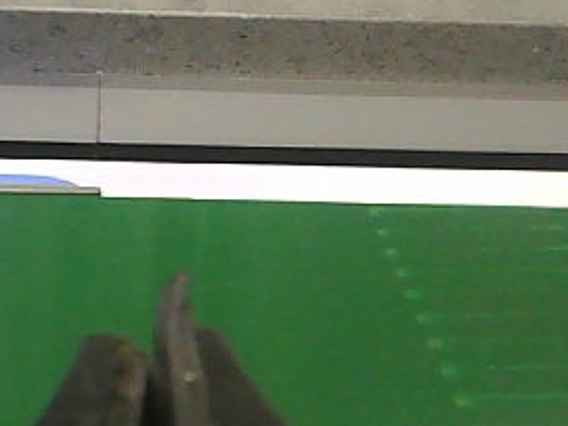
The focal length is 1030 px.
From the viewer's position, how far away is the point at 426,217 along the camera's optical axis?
0.447 meters

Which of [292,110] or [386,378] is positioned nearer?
[386,378]

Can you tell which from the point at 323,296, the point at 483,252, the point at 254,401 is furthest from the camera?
the point at 483,252

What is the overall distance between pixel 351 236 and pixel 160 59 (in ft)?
0.681

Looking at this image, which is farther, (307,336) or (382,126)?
(382,126)

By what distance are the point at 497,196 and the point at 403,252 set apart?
21.3cm

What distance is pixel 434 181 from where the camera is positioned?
62.6 centimetres

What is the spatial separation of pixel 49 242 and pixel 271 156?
0.252m

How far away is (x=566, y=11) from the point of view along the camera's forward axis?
630 mm

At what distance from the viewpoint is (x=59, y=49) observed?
57.0cm

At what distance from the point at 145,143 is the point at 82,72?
0.200 ft

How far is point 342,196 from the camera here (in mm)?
598

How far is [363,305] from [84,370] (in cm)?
28.4

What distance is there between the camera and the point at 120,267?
39.0 cm

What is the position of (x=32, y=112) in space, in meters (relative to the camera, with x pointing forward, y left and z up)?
(0.593, 0.148, 0.059)

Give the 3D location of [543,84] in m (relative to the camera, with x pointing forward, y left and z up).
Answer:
(0.626, -0.150, 0.075)

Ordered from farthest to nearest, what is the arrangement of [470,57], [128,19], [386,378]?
1. [470,57]
2. [128,19]
3. [386,378]

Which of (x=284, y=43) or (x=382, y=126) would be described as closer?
(x=284, y=43)

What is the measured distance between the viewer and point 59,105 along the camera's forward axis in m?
0.593

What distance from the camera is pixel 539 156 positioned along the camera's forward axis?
25.76 inches

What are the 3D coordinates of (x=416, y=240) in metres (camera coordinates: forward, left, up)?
(0.429, -0.053, -0.011)

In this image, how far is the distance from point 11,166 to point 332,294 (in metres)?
0.277

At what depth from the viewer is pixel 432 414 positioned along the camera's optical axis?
33.5cm
